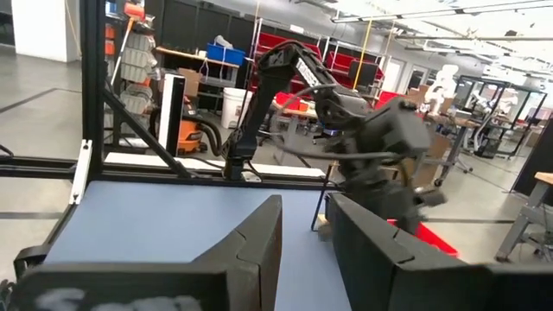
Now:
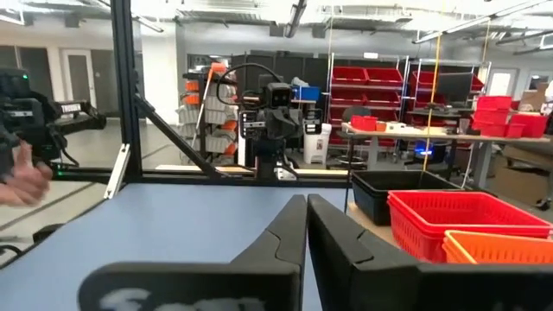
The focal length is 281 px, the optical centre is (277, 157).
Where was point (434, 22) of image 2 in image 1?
[352, 6]
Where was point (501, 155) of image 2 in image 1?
hidden
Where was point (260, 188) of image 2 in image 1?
[229, 189]
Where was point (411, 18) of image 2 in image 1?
[337, 1]
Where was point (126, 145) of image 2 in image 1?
[88, 141]
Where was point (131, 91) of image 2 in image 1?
[98, 83]
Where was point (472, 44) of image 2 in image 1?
[377, 33]
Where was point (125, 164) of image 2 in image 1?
[89, 163]
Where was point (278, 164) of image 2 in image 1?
[245, 167]
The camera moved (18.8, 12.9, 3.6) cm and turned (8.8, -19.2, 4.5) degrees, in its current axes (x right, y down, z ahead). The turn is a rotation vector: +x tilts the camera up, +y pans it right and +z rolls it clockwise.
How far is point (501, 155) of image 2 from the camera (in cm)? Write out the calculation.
In image 1: hidden, so can't triangulate
Depth ≈ 320.1 cm
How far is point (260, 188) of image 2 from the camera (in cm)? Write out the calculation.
In image 1: (229, 189)
Lens distortion: small
Corrected for the turn = (229, 189) rotated by (-8.8, 19.2, -4.5) degrees = (329, 234)
Shift in x = 329 − 260 = 69 px
Pixels from centre = 329 − 277 = 52 px
Depth = (focal length × move right − pixels from centre × move ahead) ÷ shift = (281 × 18.8 − 52 × 3.6) ÷ 69 = (5282.8 − 187.2) ÷ 69 = 5095.6 ÷ 69 = 73.8 cm
